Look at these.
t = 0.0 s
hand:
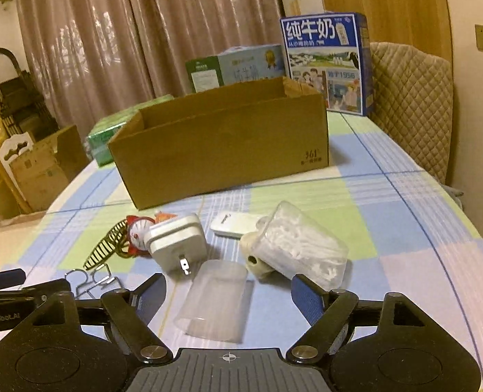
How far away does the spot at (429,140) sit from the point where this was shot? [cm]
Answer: The depth is 70.0 centimetres.
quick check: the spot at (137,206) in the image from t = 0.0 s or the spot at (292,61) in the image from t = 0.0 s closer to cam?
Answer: It looks like the spot at (137,206) in the image from t = 0.0 s is nearer.
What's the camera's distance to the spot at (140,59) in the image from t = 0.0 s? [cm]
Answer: The camera is 139.2 centimetres from the spot at (140,59) in the image from t = 0.0 s.
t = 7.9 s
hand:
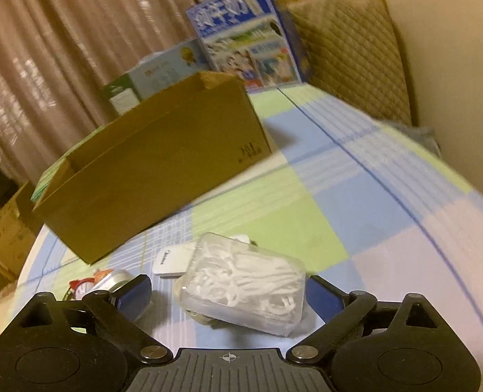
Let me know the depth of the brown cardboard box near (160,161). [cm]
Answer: The brown cardboard box near (160,161) sits about 31.8 centimetres away.
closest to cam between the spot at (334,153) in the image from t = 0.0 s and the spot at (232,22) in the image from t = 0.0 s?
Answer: The spot at (334,153) in the image from t = 0.0 s sits closer.
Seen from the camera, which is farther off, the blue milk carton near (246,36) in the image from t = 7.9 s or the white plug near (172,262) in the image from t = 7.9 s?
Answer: The blue milk carton, by depth.
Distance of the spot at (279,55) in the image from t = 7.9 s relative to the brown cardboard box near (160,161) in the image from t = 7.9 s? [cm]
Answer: Around 41.1 centimetres, point to point.
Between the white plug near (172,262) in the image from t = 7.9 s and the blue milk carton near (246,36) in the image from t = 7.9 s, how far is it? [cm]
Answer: It's about 53.4 centimetres.
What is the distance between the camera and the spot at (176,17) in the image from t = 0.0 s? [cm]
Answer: About 129.0 centimetres from the camera.
